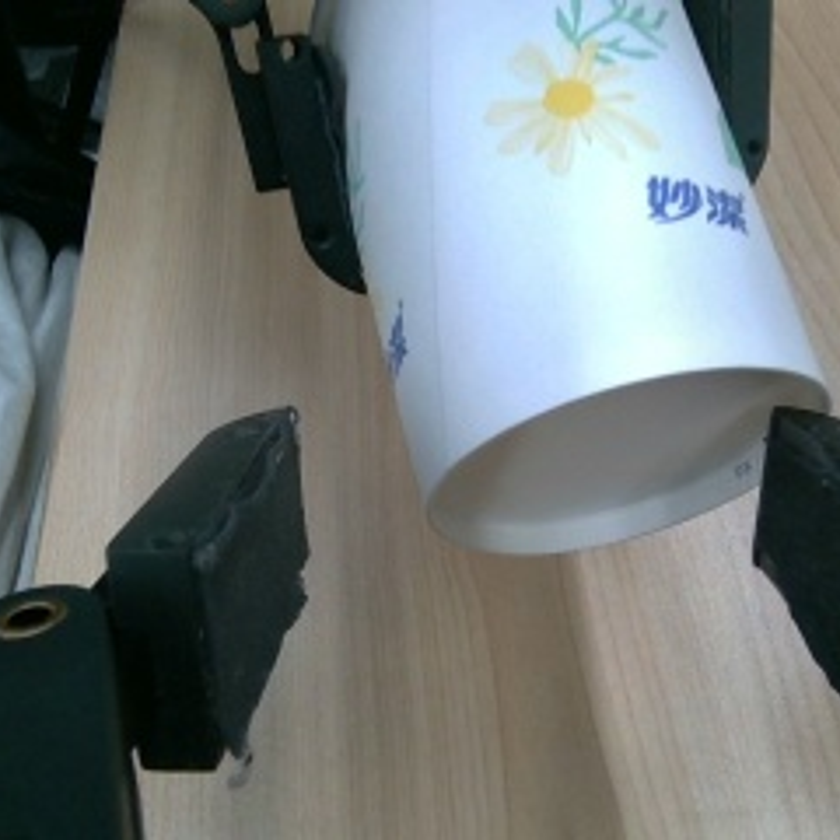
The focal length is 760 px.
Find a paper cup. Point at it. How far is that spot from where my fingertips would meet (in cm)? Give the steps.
Where the fingertips would meet: pixel (531, 463), depth ≈ 11.2 cm
Paper cup: pixel (600, 351), depth ≈ 8.8 cm
Forward = object depth - fingertip depth = 8.8 - 11.2 = -2.4 cm
Right of the fingertips ≈ 0.6 cm
Down from the fingertips ≈ -1.4 cm
Distance = sqrt(forward^2 + right^2 + down^2) = sqrt((-2.4)^2 + 0.6^2 + (-1.4)^2) = 2.8 cm
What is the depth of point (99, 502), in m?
0.21
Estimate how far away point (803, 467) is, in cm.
8.0
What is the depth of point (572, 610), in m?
0.18
